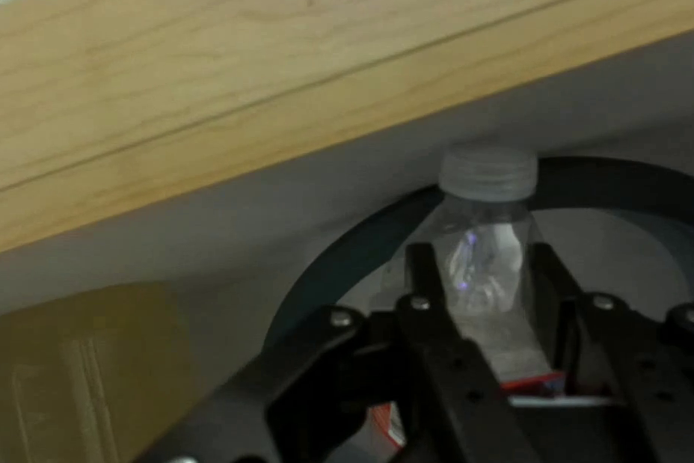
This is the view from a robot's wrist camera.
Tell me the actual length of the pale cap near (489, 173). Use cm. 3.0 cm
How wide should I open the fingers to get around the pale cap near (489, 173) in cm? 1.8 cm
How far from the camera would you say the pale cap near (489, 173) is in cm? 16.6 cm
